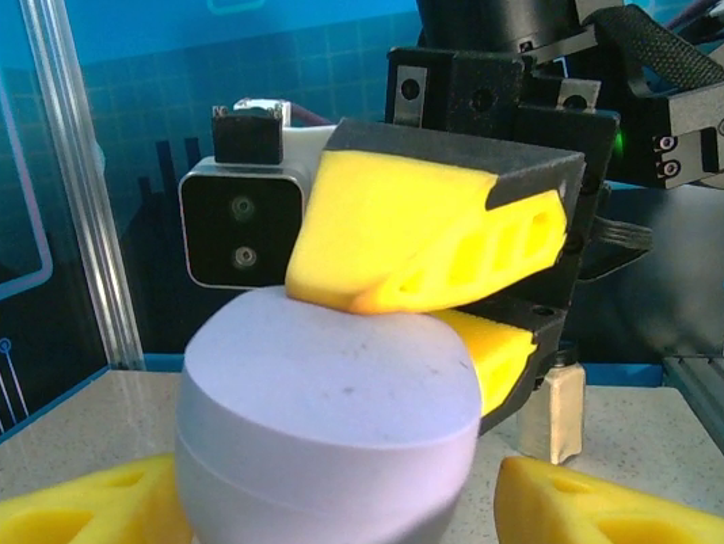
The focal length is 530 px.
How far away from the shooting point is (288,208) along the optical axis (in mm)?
176

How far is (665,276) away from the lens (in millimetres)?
596

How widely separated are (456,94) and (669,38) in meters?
0.109

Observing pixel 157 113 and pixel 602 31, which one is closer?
pixel 602 31

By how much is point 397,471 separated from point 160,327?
778 millimetres

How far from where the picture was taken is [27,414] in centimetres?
62.8

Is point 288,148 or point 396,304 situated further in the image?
point 288,148

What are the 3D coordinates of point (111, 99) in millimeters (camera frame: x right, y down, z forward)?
(-332, -228, 690)

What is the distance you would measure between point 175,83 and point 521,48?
1.888ft

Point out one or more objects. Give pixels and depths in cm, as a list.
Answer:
- case (324, 456): 5.7 cm

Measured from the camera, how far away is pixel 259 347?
70 millimetres

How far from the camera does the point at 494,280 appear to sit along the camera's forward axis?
0.351 feet

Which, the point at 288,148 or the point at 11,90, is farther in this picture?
the point at 11,90

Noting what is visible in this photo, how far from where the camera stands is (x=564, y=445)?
0.439 meters

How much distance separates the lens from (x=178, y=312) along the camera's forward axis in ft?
2.487

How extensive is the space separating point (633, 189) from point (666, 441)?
0.864ft

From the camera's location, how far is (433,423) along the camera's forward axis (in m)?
0.064

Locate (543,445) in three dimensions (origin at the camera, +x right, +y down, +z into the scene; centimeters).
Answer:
(15.1, 14.5, 44.1)
